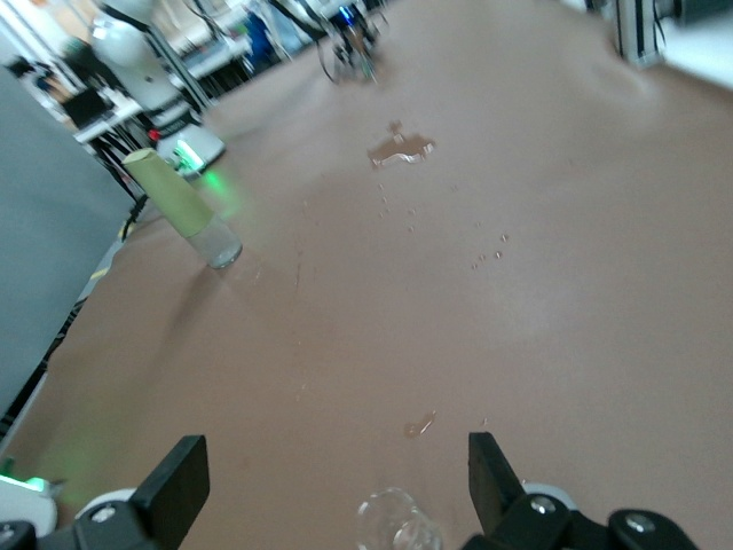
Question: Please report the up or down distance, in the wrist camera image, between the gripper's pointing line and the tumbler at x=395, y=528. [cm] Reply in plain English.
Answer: The tumbler at x=395, y=528 is 17.9 centimetres down.

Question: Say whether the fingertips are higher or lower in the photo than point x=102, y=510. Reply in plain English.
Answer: The fingertips are higher in the photo.

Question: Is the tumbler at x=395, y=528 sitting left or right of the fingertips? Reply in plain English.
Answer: From what I can see, right.

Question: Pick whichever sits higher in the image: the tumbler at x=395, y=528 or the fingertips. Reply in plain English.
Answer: The fingertips are higher in the image.

